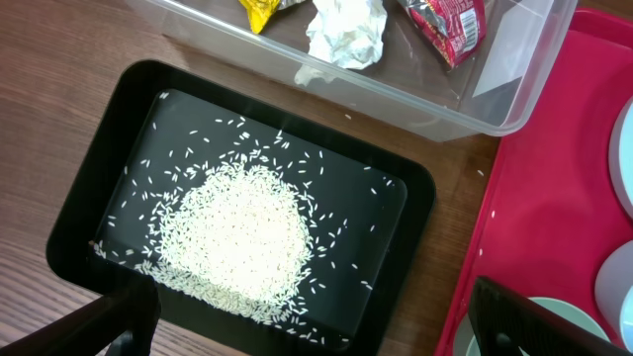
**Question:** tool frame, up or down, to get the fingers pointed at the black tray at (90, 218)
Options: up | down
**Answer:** down

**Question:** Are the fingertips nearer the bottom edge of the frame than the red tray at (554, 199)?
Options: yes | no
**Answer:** yes

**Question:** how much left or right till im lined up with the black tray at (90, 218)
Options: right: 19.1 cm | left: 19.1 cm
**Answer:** left: 19.1 cm

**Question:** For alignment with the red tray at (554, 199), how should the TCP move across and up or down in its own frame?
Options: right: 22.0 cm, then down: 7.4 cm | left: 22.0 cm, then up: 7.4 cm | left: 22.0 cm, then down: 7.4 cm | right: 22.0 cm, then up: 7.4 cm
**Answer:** right: 22.0 cm, then down: 7.4 cm

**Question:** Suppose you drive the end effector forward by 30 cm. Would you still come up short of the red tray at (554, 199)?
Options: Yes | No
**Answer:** No

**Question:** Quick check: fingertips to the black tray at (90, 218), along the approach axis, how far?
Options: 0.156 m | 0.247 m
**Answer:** 0.156 m

